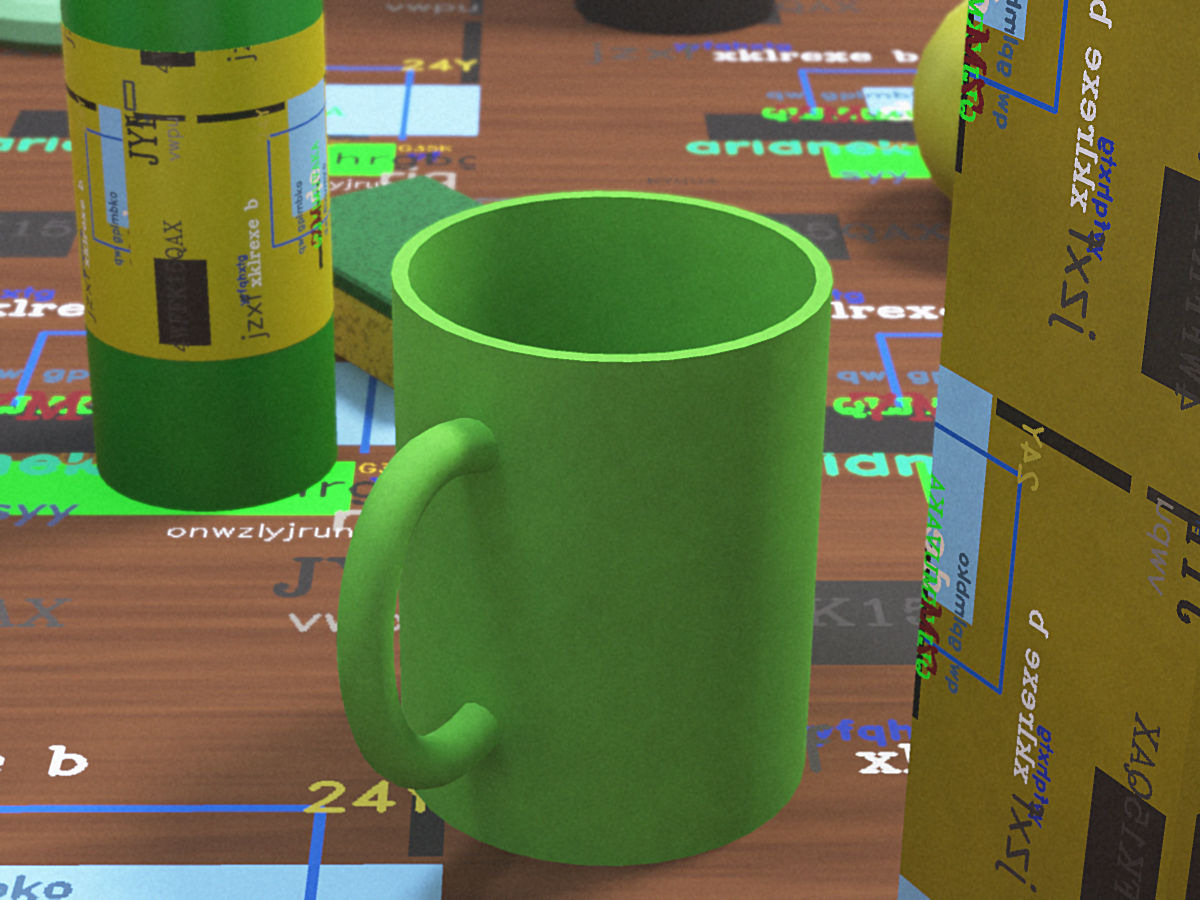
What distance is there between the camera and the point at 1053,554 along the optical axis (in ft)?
1.385

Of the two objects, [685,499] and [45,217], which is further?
[45,217]

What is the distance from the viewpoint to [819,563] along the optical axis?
0.617 m

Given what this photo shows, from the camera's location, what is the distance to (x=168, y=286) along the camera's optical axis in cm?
60.9

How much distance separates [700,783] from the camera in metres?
0.504

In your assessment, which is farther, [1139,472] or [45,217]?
[45,217]

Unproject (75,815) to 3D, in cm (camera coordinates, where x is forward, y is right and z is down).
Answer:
(52.1, -10.3, 7.2)

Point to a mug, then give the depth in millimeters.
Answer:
(595,526), 475 millimeters

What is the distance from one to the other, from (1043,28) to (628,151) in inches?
18.66

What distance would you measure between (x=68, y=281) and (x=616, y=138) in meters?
0.203

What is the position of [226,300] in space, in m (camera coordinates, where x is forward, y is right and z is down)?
(0.612, -0.087, -0.035)

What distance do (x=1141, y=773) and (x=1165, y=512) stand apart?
0.150ft

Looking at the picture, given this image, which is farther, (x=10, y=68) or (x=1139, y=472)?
(x=10, y=68)

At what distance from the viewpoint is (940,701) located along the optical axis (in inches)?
18.06

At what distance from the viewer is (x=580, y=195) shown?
0.532 m

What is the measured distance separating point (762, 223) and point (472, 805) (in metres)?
0.127

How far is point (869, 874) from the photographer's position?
0.507 meters

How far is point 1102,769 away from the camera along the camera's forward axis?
424mm
